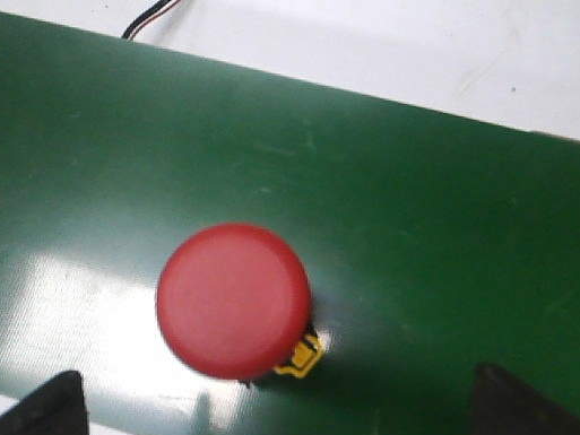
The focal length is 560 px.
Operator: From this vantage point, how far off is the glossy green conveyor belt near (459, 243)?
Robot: 208 mm
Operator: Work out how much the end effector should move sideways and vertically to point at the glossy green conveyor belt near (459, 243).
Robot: 65 mm to the right; 3 mm up
